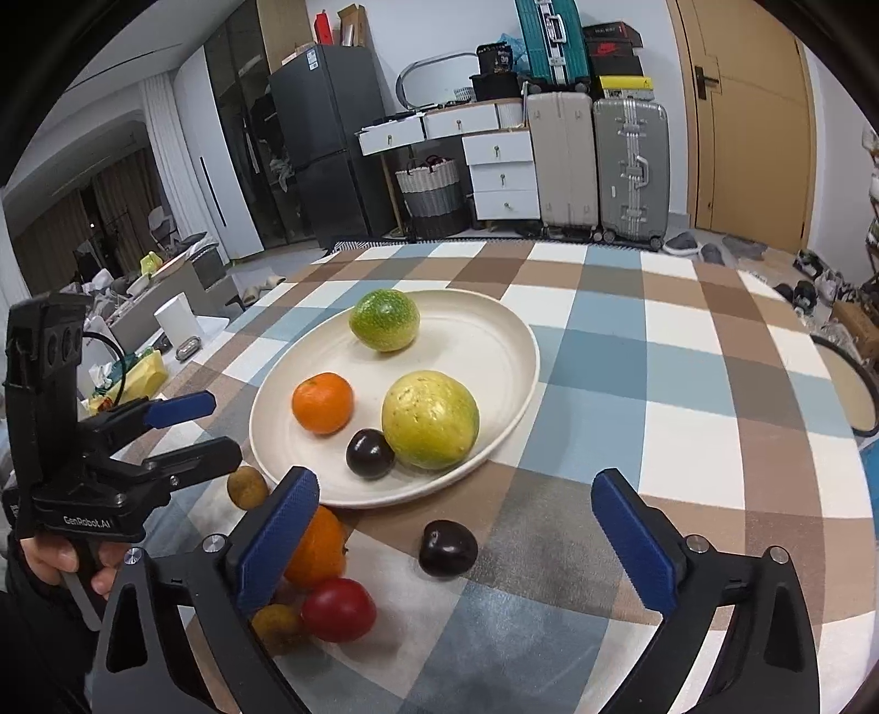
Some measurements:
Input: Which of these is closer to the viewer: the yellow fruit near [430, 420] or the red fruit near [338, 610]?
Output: The red fruit is in front.
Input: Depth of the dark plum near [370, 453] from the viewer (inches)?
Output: Roughly 7 in.
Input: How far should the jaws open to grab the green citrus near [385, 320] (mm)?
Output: 55 mm, roughly.
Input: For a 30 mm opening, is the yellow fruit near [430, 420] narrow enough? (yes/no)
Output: No.
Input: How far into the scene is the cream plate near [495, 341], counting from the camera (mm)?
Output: Its depth is about 261 mm.
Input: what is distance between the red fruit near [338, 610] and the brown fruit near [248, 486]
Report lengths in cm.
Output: I'd say 10 cm.
